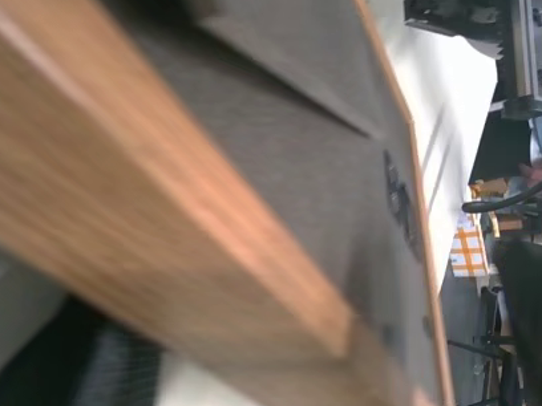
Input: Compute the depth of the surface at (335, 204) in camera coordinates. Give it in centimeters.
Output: 8.7
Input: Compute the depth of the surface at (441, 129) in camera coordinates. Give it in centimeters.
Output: 29.1
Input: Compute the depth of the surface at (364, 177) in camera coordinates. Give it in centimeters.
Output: 10.5
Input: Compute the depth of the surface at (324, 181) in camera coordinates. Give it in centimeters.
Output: 8.7
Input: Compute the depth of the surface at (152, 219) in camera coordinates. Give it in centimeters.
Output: 5.6
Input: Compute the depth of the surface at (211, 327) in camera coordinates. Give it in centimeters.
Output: 6.5
